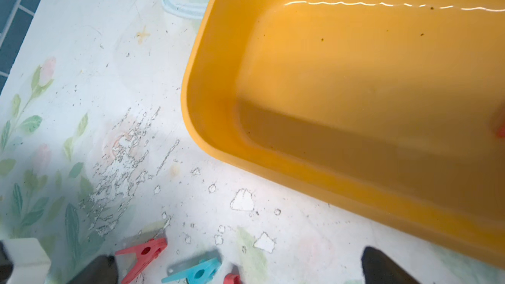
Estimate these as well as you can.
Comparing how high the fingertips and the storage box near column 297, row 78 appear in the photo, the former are lower.
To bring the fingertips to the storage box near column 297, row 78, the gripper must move 5.6cm right, 1.6cm up and 15.0cm forward.
